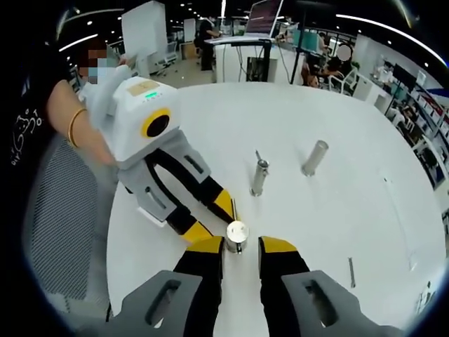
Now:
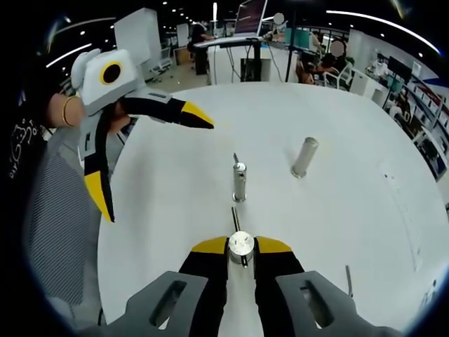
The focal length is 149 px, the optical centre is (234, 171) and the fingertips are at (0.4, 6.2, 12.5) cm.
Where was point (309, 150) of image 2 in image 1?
[319, 152]
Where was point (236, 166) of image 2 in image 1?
[260, 162]
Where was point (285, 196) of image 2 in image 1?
[295, 193]
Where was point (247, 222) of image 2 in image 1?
[261, 215]
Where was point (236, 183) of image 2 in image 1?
[256, 178]
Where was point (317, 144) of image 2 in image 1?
[327, 147]
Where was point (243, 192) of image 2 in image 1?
[260, 187]
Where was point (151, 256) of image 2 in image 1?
[158, 249]
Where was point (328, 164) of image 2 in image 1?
[334, 166]
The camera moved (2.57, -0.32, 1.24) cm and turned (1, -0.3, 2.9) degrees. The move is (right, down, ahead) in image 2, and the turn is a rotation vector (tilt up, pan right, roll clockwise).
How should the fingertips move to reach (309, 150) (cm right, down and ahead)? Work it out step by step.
Same point in image 1: (319, 152)
Lens distortion: too large to triangulate
Depth ≈ 17.4 cm
Right of the camera ≈ 9.7 cm
Down from the camera ≈ -2.7 cm
From the fingertips = (right, down, depth) - fingertips = (9.7, -2.7, 17.4) - (0.4, 6.2, 12.5) = (9.3, -8.9, 4.9) cm
Between the fingers? no
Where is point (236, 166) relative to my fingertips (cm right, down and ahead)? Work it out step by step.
Same point in image 1: (260, 162)
Lens distortion: small
Without the rotation = (260, 162) rotated by (-1, 0.3, -2.9) degrees = (260, 163)
Parallax in x = 260 - 236 = 24 px
Pixels from centre = 260 - 234 = 26 px
Depth = (focal length · move right - pixels from centre · move ahead) / parallax = (149 · 2.57 - 26 · 1.24) / 24 = (382.93 - 32.24) / 24 = 350.69 / 24 = 14.6 cm
Right of the camera = (x - centre x) · depth / focal length = (236 - 234) · 14.6 / 149 = 0.2 cm
Down from the camera = (y - centre y) · depth / focal length = (166 - 171) · 14.6 / 149 = -0.5 cm
From the fingertips = (right, down, depth) - fingertips = (0.2, -0.5, 14.6) - (0.4, 6.2, 12.5) = (-0.2, -6.7, 2.1) cm
Between the fingers? no
